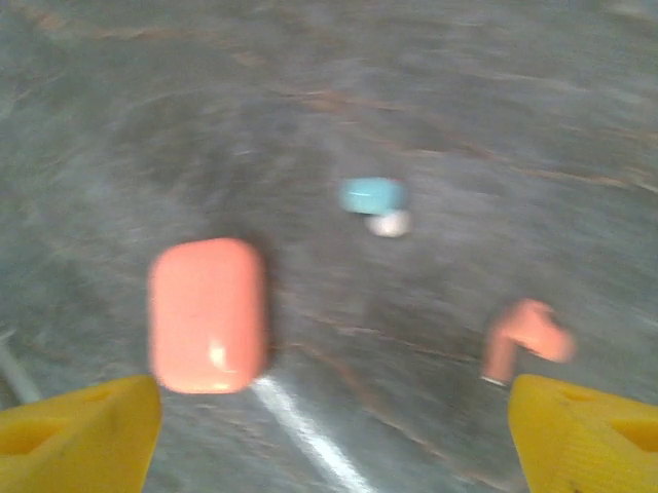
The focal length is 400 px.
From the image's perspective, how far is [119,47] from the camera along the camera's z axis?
200 millimetres

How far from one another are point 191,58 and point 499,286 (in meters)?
0.17

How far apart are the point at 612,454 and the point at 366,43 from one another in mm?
167

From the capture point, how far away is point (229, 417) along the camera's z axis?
0.541 feet

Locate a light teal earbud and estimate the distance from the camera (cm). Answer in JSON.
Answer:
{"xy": [372, 195], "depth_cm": 15.1}

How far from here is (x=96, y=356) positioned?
181 millimetres

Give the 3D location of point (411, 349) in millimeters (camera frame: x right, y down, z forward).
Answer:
(30, 41, 154)

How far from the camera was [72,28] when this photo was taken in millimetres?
207

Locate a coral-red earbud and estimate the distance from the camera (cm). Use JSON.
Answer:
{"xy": [524, 339], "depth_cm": 13.7}

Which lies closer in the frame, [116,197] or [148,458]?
[148,458]

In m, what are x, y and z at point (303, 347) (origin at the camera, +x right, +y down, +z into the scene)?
(-0.012, 0.042, 0.163)

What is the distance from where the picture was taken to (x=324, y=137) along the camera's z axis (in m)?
0.17

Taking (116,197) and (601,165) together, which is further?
(116,197)

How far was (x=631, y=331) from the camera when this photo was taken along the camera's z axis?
5.54 inches

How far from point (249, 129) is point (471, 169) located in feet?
0.32

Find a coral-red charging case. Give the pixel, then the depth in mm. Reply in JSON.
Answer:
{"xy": [208, 313], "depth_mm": 152}

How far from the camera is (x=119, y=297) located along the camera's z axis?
182mm

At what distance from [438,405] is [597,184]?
102mm

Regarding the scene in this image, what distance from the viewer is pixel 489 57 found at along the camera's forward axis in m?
0.16

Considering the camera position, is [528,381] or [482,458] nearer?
[528,381]
